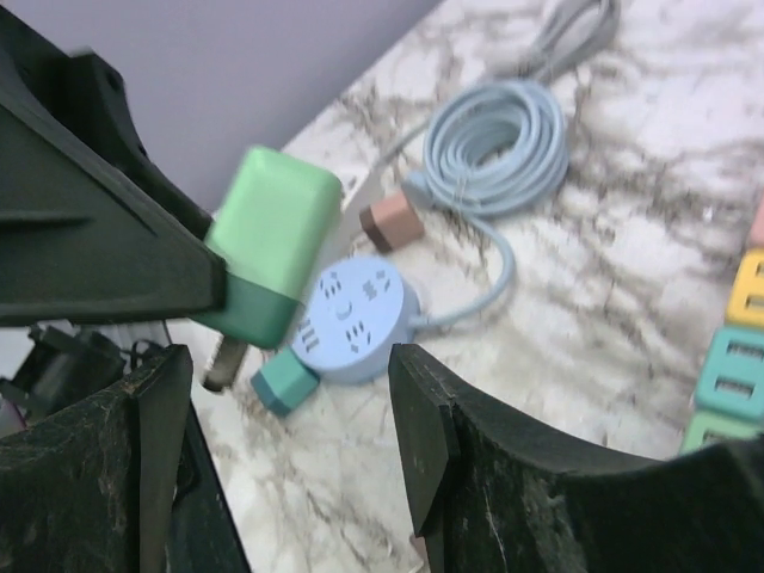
Dragging both straight at the camera, does the green adapter near 271,245 reach it before the round blue socket near 356,315?
=> Yes.
If the round blue socket near 356,315 were reflected across the gripper in the camera view, which side of the gripper would it end up on, right or left?
=> Left.
